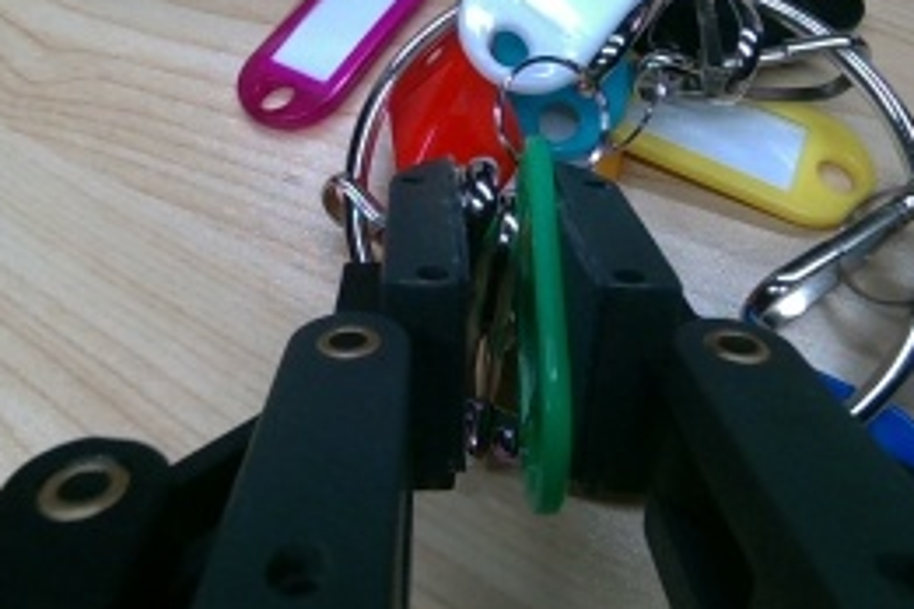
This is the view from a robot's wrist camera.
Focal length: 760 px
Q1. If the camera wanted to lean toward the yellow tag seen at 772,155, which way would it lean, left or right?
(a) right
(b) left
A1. a

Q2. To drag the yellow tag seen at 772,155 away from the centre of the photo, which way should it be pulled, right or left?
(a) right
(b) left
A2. a

